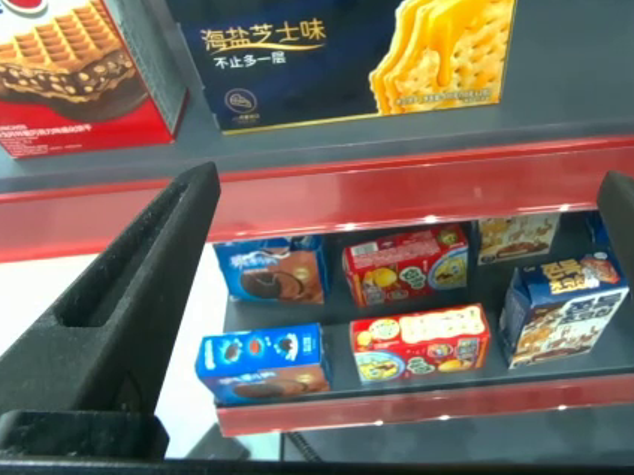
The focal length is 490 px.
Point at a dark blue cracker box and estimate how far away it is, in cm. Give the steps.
Pixel: (340, 27)
Edges: (181, 34), (510, 34)
Size in the image = 510 - 181 = 329 px
Physical size: about 15.4 cm
Distance = focal length * physical size / size in the image = 490 * 15.4 / 329 = 22.9 cm
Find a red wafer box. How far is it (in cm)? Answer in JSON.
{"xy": [39, 41], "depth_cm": 21.0}
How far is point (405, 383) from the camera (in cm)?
54.0
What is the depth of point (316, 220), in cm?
26.0
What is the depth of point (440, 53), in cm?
23.5
